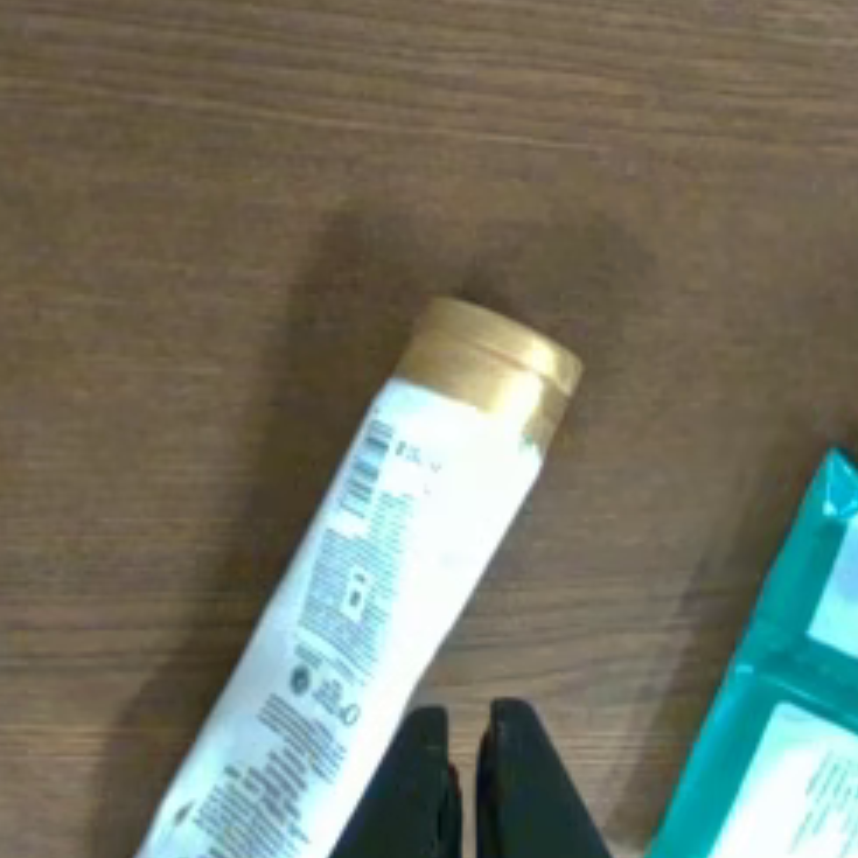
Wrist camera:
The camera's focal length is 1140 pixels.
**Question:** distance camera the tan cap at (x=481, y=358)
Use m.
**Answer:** 0.297 m.

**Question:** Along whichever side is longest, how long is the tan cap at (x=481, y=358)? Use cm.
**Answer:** 4.5 cm.

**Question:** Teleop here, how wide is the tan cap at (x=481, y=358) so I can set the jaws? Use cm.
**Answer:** 2.4 cm.

